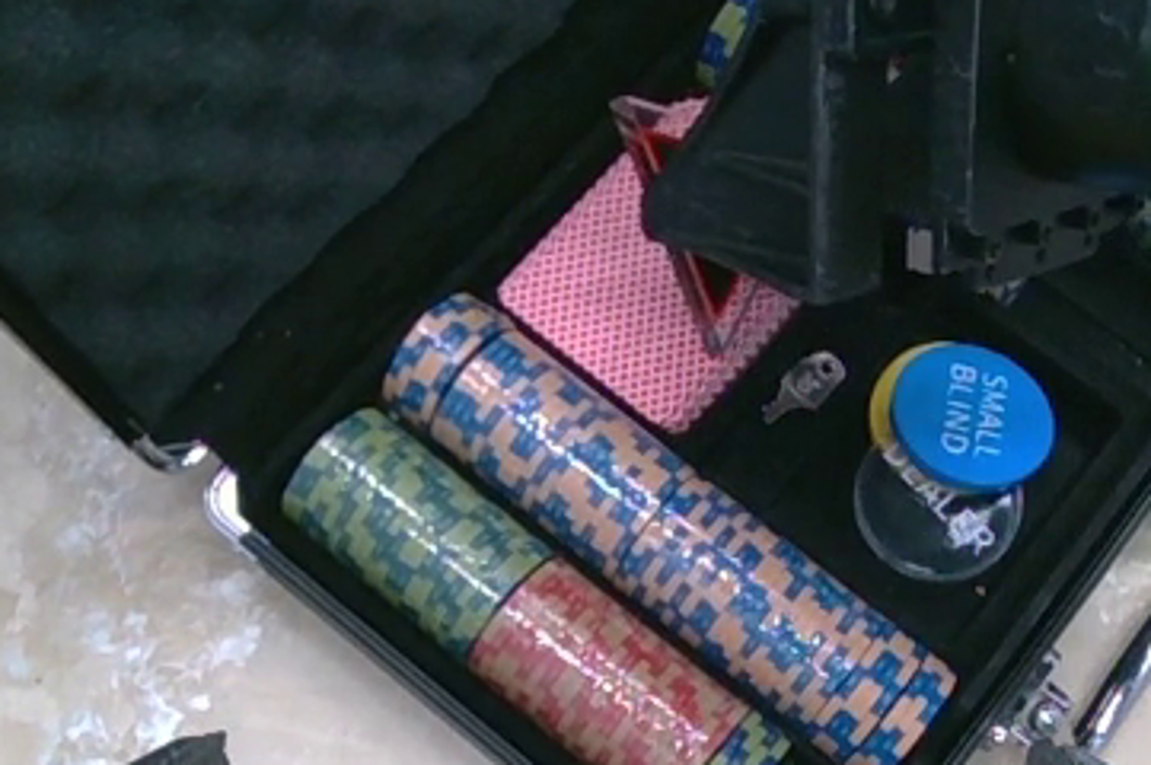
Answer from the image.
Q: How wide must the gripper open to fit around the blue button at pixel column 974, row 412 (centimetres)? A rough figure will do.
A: 5 cm
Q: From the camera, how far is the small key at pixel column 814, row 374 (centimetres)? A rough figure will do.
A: Approximately 42 cm.
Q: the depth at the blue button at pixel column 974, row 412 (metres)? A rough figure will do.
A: Somewhere near 0.41 m.
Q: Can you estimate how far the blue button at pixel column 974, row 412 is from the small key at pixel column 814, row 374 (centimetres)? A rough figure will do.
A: Close to 5 cm.
